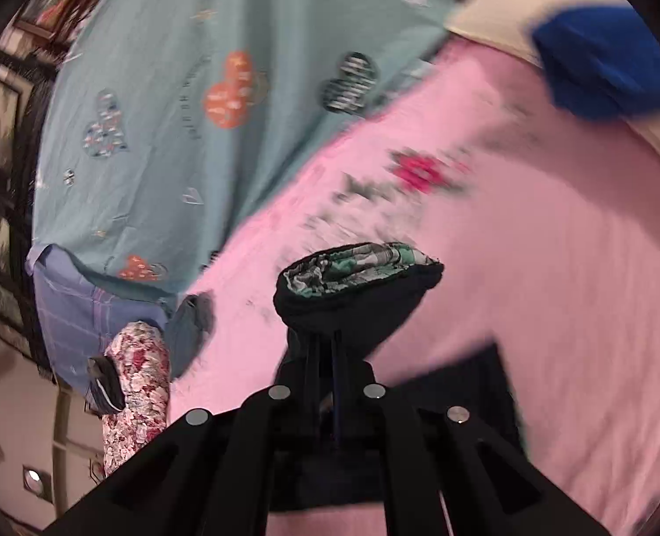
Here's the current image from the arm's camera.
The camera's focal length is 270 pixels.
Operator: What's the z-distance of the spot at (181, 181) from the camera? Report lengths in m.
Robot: 0.527 m.
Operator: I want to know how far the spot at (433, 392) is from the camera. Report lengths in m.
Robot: 0.202 m.
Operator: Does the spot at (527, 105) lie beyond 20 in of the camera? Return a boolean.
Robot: False
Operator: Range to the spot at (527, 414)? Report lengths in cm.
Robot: 14.8 cm.
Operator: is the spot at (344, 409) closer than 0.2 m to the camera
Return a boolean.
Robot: True
